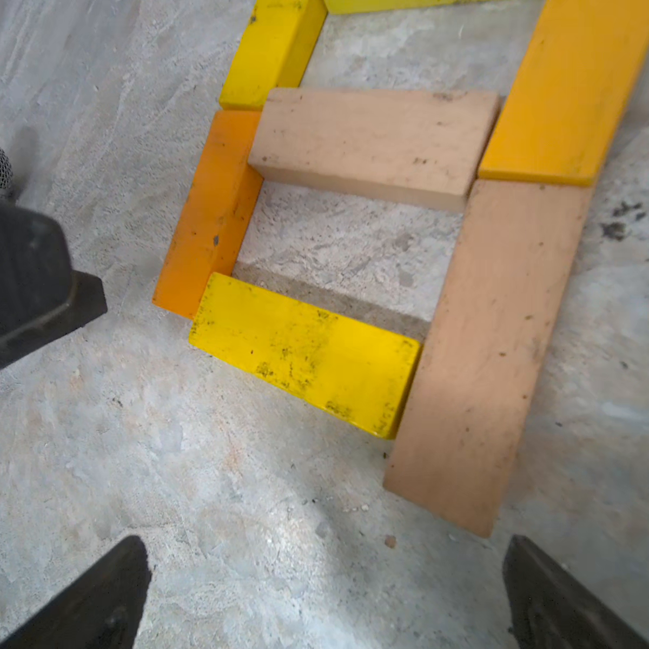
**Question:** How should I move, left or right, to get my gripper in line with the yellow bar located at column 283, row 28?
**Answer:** Should be left.

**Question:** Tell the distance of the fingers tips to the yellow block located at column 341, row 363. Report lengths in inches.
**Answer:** Looks like 2.1 in.

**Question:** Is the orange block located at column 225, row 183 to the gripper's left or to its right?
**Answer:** Confirmed: left.

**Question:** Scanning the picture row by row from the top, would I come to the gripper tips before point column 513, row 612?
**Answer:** Yes.

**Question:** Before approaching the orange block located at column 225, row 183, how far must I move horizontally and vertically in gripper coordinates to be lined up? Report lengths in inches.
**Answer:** Go 1.7 in to the left and 3.0 in up.

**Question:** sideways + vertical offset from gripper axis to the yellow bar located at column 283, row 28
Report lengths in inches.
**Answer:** The sideways and vertical offset from the gripper's axis to the yellow bar located at column 283, row 28 is 0.7 in to the left and 5.2 in up.

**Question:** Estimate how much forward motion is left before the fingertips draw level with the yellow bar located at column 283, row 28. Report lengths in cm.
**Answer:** 13.6 cm.

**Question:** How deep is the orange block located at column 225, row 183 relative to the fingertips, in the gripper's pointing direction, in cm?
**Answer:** Estimated 11.3 cm.

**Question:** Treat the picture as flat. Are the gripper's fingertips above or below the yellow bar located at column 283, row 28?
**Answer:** In the picture, the gripper's fingertips are below the yellow bar located at column 283, row 28.

